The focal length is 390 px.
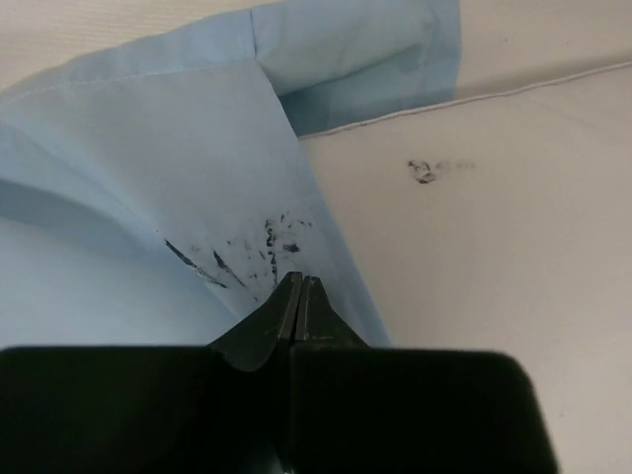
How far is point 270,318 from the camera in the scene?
0.098 meters

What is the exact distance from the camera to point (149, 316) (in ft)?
0.670

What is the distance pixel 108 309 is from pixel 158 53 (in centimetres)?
14.4

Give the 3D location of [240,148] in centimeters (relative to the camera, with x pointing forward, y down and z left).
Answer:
(20.6, -4.9, 4.0)

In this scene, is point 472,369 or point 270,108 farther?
point 270,108

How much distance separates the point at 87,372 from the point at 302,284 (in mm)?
99

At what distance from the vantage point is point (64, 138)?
19.7 centimetres

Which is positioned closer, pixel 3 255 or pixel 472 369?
pixel 472 369

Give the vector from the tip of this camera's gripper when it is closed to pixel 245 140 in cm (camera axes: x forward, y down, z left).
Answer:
(5.8, -7.0, 3.2)

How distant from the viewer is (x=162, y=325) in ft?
0.666

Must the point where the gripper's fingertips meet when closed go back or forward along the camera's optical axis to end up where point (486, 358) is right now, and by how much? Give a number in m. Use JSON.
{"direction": "back", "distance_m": 0.115}

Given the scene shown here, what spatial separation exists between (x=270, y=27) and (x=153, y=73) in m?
0.070

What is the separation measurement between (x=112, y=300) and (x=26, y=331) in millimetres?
49

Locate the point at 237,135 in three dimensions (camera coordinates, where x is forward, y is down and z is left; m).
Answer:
(0.208, -0.056, 0.042)

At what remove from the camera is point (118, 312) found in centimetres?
20.6

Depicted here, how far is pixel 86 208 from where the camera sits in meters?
0.210

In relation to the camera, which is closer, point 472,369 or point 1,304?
point 472,369

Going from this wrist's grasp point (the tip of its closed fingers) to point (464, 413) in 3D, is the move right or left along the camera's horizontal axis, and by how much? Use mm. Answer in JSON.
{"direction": "right", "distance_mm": 18}

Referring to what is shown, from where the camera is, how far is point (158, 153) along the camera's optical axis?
20.3cm

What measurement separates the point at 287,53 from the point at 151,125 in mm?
87

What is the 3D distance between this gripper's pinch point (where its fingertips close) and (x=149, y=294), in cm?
10.1

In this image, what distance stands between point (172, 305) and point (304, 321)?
131mm

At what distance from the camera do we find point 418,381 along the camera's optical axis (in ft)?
0.107

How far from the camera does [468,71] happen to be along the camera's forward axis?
0.905ft

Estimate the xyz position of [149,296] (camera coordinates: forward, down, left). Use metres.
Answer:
(0.206, 0.030, 0.089)
